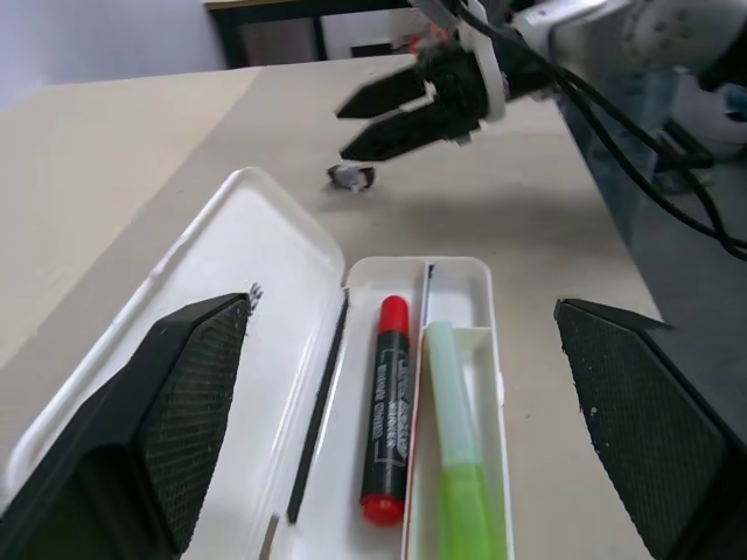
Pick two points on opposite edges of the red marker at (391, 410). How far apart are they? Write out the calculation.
Physical size ≈ 1.7 cm
Edges: (371, 409), (409, 412)
Apparent size = √((409 - 371)² + (412 - 409)²) = 38 px
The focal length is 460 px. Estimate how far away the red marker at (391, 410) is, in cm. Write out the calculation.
Depth = focal length · physical size / apparent size = 460 · 1.7 / 38 = 20.6 cm
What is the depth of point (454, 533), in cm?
16.2
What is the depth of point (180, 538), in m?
0.067
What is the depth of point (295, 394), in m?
0.218
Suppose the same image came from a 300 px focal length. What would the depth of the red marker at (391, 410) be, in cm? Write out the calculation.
Depth = focal length · physical size / apparent size = 300 · 1.7 / 38 = 13.4 cm
